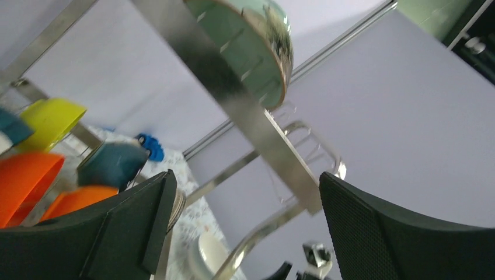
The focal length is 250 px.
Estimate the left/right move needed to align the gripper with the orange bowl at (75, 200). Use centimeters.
20.7 centimeters to the left
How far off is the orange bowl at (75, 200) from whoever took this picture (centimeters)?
29.9 centimeters
